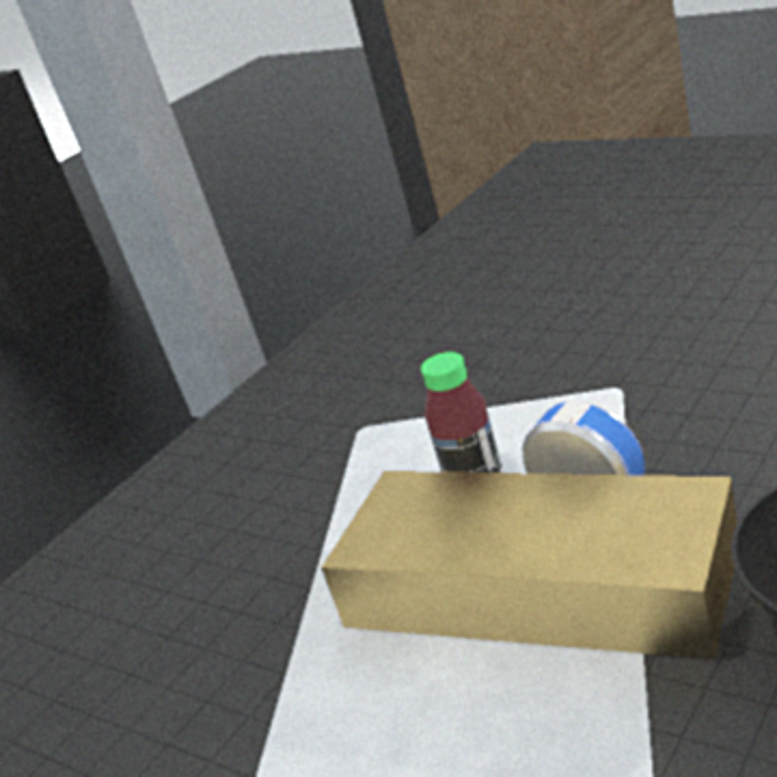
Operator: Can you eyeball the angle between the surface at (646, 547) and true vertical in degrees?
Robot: 90
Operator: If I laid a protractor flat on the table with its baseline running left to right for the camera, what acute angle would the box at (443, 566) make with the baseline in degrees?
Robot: 24
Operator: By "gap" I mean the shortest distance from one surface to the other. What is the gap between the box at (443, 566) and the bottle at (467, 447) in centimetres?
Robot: 1.2
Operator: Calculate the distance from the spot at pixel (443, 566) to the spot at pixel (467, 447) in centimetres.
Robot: 11.8
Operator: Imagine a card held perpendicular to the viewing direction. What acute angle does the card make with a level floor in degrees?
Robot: 62
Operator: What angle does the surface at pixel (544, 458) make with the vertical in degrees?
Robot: 0
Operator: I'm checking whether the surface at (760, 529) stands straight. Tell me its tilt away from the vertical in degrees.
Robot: 24
